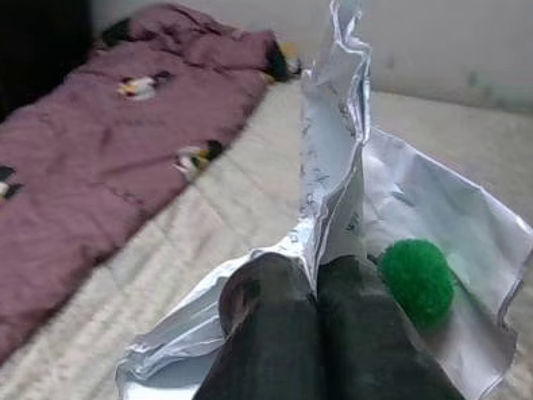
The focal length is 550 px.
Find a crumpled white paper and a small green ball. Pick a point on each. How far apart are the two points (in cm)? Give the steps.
Crumpled white paper: pixel (428, 211), depth ≈ 12.3 cm
Small green ball: pixel (417, 280), depth ≈ 11.8 cm
Gap across the image ≈ 1.6 cm
Depth gap = 12.3 - 11.8 = 0.5 cm
Total distance = √(gap across the image² + depth gap²) = √(1.6² + 0.5²) = 1.7 cm
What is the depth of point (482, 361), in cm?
12.4
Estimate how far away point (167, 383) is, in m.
0.116
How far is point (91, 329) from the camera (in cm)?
64.7
